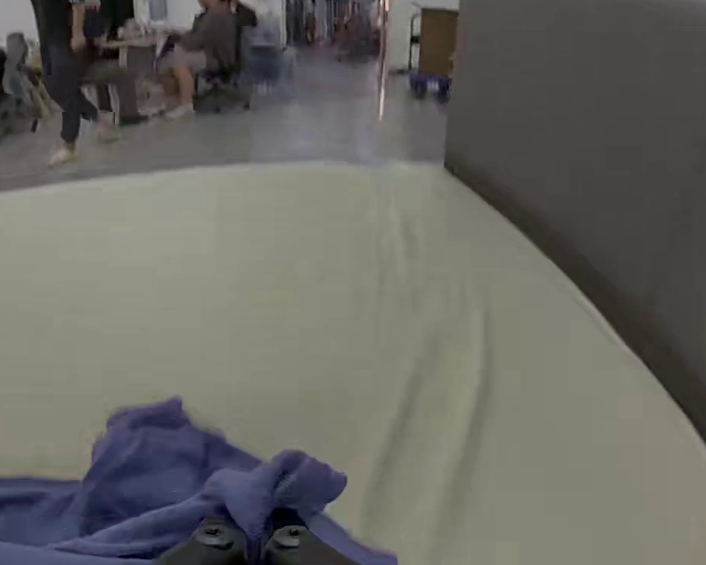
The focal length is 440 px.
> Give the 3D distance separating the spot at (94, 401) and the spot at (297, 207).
0.546m
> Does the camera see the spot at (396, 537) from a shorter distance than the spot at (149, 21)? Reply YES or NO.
YES
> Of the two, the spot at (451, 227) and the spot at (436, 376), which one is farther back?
the spot at (451, 227)
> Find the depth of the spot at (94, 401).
0.394m
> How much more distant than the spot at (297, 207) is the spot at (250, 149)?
2.239m
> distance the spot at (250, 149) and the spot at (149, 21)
4.007m
